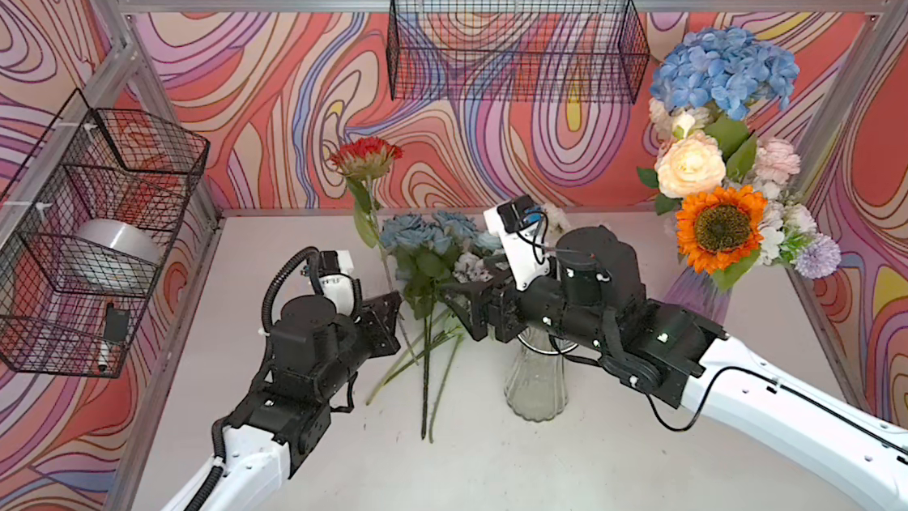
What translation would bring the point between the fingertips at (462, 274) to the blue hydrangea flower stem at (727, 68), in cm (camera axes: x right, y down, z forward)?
33.6, -26.2, 4.5
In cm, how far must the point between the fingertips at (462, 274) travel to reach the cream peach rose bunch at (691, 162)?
31.2
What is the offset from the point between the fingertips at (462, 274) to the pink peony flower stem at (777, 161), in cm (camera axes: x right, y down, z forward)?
45.4, -16.2, 14.9
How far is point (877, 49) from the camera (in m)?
0.98
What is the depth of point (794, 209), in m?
0.83
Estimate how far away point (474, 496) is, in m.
0.87
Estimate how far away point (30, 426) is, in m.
0.76
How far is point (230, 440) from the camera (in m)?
0.55
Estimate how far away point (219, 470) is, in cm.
51.5
